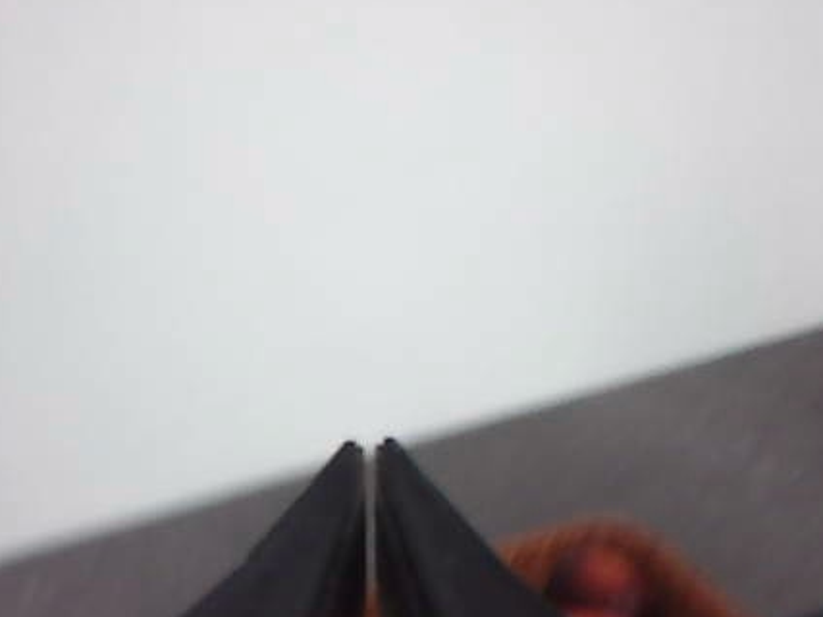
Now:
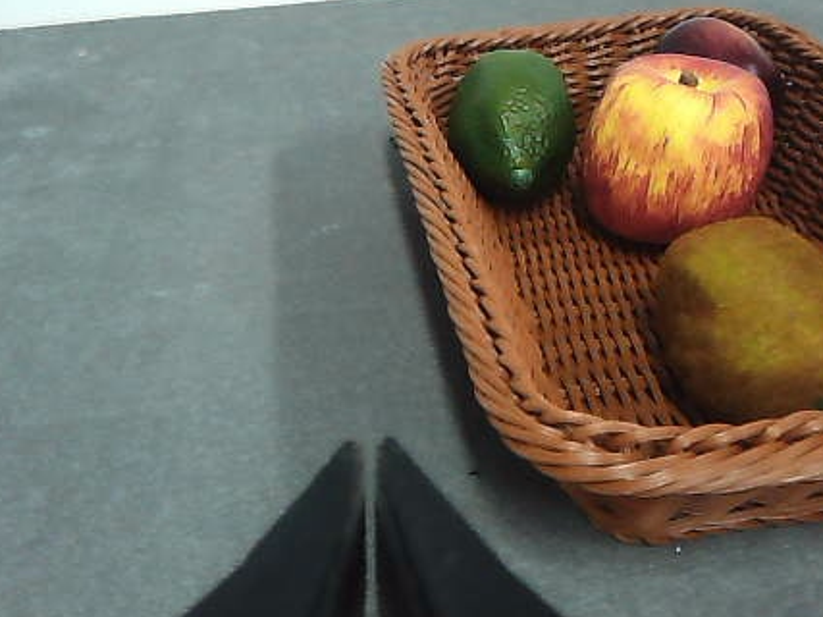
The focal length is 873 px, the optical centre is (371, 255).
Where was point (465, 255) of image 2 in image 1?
out of view
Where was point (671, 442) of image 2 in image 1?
out of view
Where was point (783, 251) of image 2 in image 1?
out of view
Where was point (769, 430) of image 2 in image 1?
out of view
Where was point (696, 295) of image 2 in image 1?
out of view
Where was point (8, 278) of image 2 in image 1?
out of view
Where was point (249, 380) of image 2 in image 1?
out of view
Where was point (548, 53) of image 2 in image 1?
hidden
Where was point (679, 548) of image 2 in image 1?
out of view
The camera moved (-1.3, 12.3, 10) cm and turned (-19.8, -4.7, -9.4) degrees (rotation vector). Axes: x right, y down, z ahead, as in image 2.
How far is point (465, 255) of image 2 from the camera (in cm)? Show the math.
In image 1: out of view, so can't triangulate
Estimated depth ≈ 27.5 cm
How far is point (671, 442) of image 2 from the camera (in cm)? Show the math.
In image 1: out of view, so can't triangulate
Estimated depth ≈ 20.0 cm
